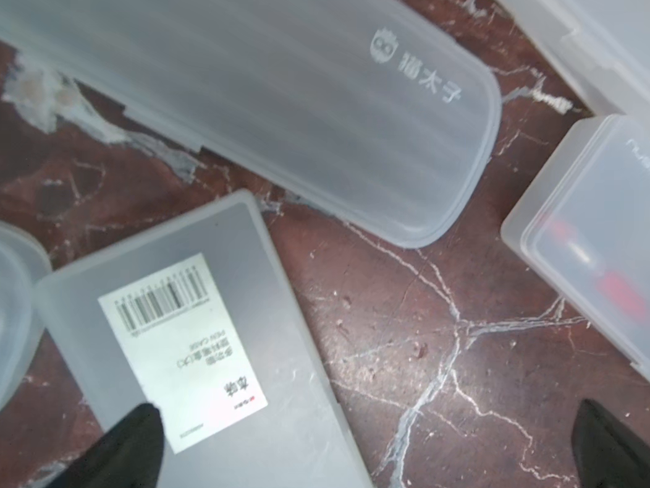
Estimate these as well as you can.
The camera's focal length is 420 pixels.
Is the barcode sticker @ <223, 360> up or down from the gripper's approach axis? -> Move the gripper down.
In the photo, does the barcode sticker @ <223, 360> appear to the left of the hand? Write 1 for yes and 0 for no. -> 1
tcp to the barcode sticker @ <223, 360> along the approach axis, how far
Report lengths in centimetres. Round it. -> Roughly 4 cm ahead of the tips.
